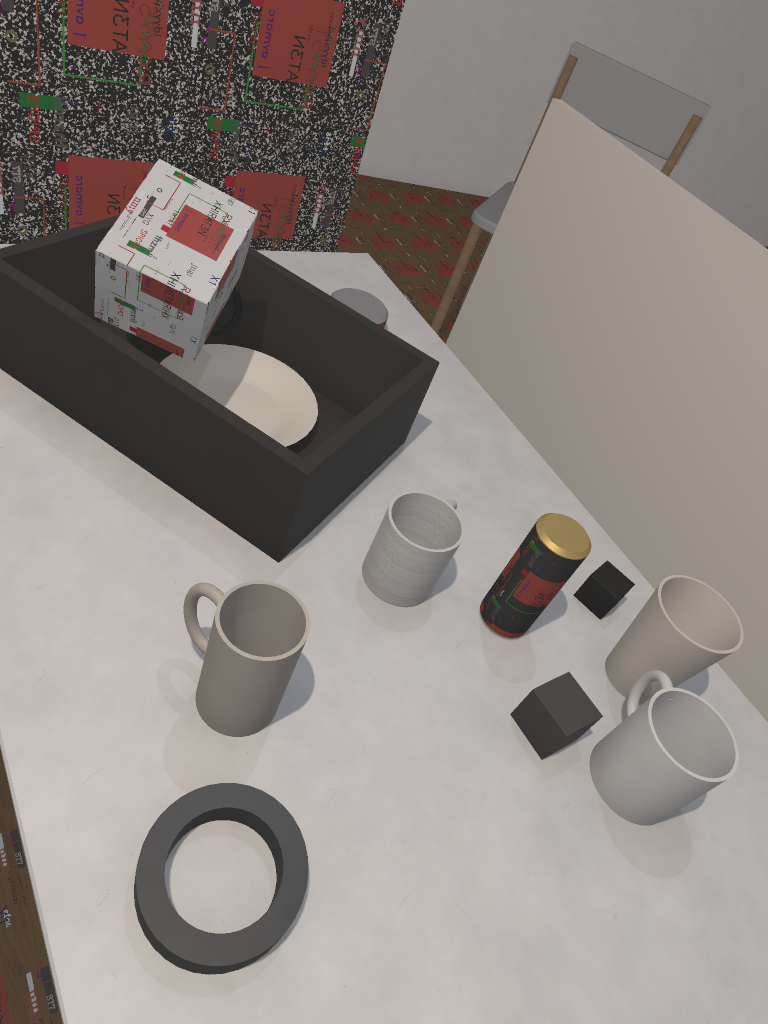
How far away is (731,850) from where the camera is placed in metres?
0.606

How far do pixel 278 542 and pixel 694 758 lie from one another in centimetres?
41.3

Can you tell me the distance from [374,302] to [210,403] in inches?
17.75

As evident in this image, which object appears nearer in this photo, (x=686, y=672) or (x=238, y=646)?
(x=238, y=646)

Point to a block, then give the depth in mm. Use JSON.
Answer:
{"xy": [555, 715], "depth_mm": 588}

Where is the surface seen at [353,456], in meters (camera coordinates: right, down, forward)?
(-0.030, -0.054, 0.680)

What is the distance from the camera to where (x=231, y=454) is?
24.35 inches

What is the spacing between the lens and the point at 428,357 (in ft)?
2.522

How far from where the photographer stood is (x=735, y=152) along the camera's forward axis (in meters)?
3.669

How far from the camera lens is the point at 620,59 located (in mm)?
3075

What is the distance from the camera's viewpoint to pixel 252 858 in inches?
19.11

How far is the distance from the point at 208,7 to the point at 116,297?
1.648ft

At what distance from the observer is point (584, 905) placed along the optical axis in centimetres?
53.4

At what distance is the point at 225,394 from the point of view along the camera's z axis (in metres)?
0.798

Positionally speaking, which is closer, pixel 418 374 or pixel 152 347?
pixel 418 374

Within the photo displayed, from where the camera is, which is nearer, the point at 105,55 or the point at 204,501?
the point at 204,501

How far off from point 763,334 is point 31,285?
867mm

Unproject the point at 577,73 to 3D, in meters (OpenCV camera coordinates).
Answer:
(0.544, -1.232, 1.967)
